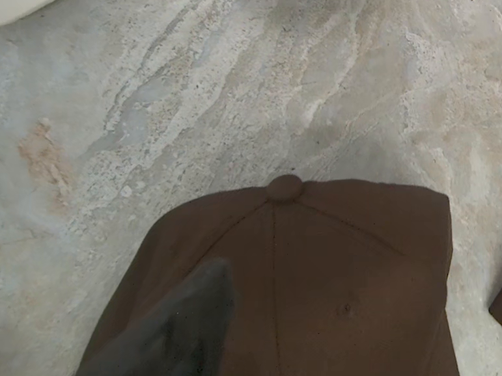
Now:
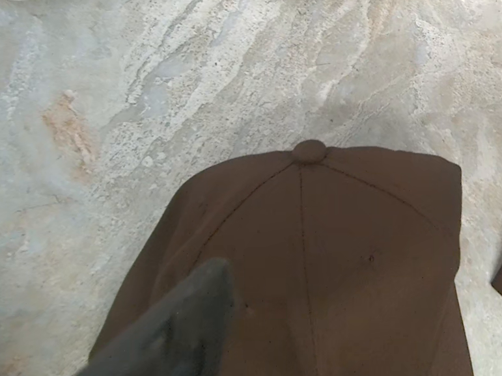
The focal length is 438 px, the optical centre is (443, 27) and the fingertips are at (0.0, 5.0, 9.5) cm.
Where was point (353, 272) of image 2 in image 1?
[326, 322]
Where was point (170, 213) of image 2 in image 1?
[146, 250]
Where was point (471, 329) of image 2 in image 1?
[463, 360]
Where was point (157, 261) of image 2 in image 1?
[130, 301]
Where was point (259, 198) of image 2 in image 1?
[230, 240]
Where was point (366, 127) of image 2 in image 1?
[353, 148]
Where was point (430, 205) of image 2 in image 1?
[409, 243]
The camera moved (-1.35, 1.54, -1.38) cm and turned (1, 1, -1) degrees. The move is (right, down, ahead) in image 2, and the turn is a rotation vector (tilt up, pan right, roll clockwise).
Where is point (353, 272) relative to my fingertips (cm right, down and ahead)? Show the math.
In image 1: (326, 322)
Lens distortion: small
With the camera's turn undone = (326, 322) rotated by (-1, -1, 1) degrees = (311, 333)
Parallax in y = 333 − 272 = 61 px
Pixels from centre = 333 − 27 = 306 px
Depth = (focal length × move down − pixels from centre × move ahead) / parallax = (438 × 1.54 − 306 × (-1.38)) / 61 = (674.52 − (-422.28)) / 61 = 1096.8 / 61 = 18.0 cm
Right of the camera ≈ -3.7 cm
Down from the camera ≈ 9.4 cm
Offset = (right, down, depth) − fingertips = (-3.7, 9.4, 18.0) − (0.0, 5.0, 9.5) = (-3.7, 4.4, 8.5) cm
If I closed now, would that point be between the fingertips? no
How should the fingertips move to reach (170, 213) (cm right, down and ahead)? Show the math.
In image 1: (146, 250)
Lens distortion: small
With the camera's turn undone = (146, 250) rotated by (-1, -1, 1) degrees = (128, 257)
Parallax in y = 257 − 213 = 44 px
Pixels from centre = 257 − 27 = 230 px
Depth = (focal length × move down − pixels from centre × move ahead) / parallax = (438 × 1.54 − 230 × (-1.38)) / 44 = (674.52 − (-317.4)) / 44 = 991.92 / 44 = 22.5 cm
Right of the camera ≈ -14.0 cm
Down from the camera ≈ 9.0 cm
Offset = (right, down, depth) − fingertips = (-14.0, 9.0, 22.5) − (0.0, 5.0, 9.5) = (-14.0, 4.0, 13.0) cm
If I closed now, would that point be between the fingertips? no
